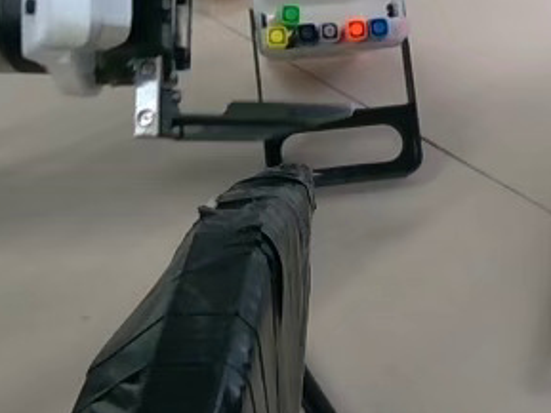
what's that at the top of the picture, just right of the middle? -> it's a pale container with a row of colourful square-ended things that look like markers.
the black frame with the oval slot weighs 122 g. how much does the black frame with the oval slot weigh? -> it weighs 122 g.
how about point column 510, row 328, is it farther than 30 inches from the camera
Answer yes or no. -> No
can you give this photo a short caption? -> a robot's wrist view of a taped black arm and a box of colourful square-ended items over a pale tiled floor.
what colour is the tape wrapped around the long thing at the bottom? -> it's black.
